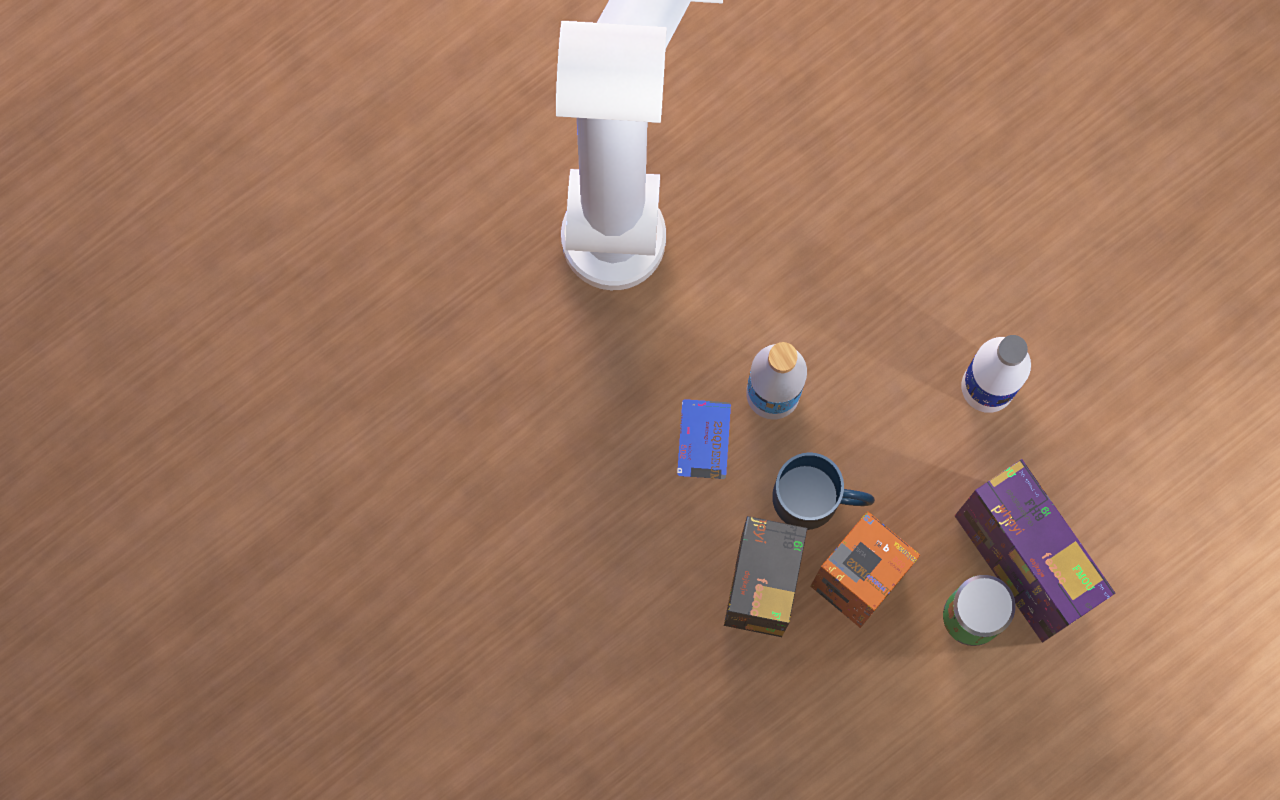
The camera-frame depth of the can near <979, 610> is 334 centimetres.
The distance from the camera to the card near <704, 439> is 349 centimetres.
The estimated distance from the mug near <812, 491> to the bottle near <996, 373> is 27 centimetres.
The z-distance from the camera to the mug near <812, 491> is 347 centimetres.
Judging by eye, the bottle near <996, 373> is 333 centimetres from the camera.
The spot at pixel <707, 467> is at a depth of 348 centimetres.
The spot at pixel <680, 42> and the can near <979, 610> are 74 centimetres apart.
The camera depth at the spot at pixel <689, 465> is 348 centimetres.
